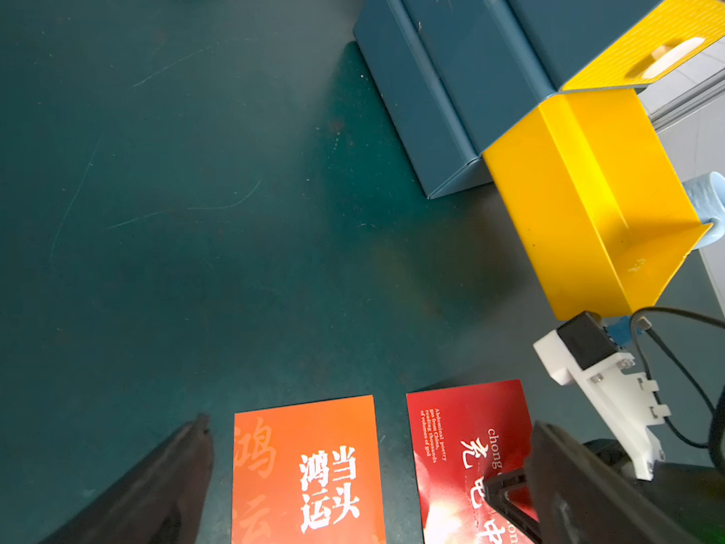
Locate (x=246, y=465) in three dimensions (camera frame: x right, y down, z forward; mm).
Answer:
(-71, 111, 217)

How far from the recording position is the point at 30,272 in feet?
0.654

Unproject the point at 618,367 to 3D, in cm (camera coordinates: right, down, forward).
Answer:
(15.2, 5.3, 19.8)

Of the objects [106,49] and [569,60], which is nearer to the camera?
[569,60]

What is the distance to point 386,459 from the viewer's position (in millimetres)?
252

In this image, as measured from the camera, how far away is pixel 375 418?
10.10 inches

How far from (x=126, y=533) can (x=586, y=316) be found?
0.763 feet

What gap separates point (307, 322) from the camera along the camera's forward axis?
0.256 metres

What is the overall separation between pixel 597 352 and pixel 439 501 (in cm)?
15.3

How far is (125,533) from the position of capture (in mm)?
69

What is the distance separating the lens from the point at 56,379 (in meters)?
0.192

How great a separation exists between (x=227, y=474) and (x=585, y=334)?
0.762 feet

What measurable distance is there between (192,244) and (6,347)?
0.341ft

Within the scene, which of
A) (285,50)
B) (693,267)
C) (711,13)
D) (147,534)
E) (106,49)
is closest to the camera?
(147,534)

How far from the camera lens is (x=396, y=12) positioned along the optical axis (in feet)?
0.967

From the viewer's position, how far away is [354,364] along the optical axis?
262mm

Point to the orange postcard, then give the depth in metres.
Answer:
(305,482), 0.227 metres

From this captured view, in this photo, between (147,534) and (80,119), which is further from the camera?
(80,119)
